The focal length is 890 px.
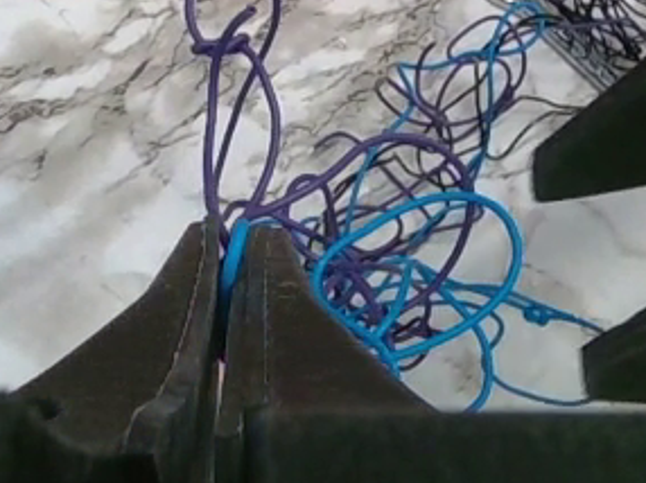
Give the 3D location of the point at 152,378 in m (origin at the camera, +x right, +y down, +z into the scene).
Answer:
(-0.016, 0.013, 0.084)

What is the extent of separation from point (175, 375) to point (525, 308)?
273 millimetres

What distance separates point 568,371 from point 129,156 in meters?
0.180

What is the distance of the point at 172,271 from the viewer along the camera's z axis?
0.386 ft

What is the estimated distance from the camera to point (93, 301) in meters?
0.289

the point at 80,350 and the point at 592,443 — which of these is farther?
the point at 80,350

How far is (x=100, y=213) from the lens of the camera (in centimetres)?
30.1

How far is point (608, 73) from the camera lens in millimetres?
404

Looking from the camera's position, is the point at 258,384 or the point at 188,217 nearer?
the point at 258,384

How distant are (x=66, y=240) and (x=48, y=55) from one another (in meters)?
0.073

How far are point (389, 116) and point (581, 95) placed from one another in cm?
9.8

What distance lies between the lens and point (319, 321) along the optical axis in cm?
10.1

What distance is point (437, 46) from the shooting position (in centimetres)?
37.9

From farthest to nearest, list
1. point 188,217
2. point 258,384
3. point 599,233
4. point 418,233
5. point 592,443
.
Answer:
point 599,233
point 418,233
point 188,217
point 258,384
point 592,443

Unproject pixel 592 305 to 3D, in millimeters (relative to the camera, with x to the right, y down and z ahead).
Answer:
(105, 24, 355)

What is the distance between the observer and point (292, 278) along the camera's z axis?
11.6 centimetres

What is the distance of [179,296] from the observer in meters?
0.108

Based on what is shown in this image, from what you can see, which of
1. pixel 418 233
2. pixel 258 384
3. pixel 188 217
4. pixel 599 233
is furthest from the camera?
pixel 599 233

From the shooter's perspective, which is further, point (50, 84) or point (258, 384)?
point (50, 84)

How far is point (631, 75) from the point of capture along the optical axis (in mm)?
226

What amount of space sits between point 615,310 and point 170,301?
0.936ft

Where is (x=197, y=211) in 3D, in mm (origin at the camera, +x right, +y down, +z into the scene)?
(-45, -11, 313)

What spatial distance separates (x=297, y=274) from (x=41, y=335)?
18.5 cm
